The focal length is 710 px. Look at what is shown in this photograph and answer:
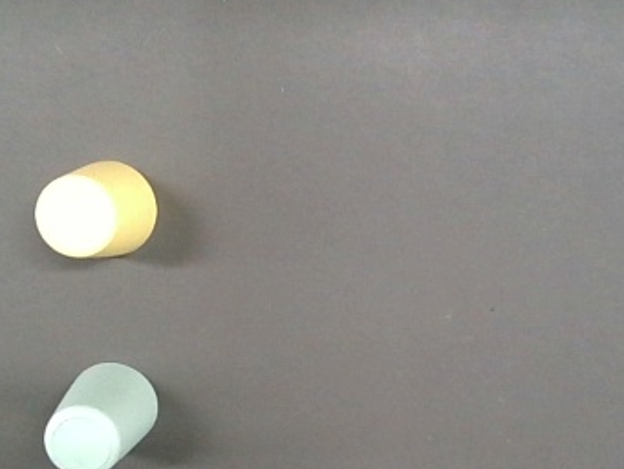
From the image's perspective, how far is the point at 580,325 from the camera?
23.15 inches

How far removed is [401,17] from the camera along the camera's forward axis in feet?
1.838

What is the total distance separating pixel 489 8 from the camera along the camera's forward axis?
1.838 feet

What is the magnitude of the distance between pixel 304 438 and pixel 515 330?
0.200 m

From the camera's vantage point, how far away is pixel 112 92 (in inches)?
22.23

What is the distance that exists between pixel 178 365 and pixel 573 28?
1.361 feet

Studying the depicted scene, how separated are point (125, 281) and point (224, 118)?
15.5cm

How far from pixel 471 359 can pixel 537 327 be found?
0.200ft

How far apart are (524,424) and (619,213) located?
19.3cm

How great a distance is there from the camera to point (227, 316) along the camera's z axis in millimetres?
585

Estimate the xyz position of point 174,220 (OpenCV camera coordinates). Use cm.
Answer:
(-11.1, -1.0, 57.6)

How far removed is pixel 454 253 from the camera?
580 millimetres

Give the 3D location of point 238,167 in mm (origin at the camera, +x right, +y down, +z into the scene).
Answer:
(-58, -52, 572)

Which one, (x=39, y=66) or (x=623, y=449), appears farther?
(x=623, y=449)

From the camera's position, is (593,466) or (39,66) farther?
(593,466)

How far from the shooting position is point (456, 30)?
1.843 ft

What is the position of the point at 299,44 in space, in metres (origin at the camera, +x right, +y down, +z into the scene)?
(-0.010, -0.145, 0.562)

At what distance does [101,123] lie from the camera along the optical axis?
56.7cm

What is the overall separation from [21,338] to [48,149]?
0.158m

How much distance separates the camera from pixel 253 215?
1.890 ft
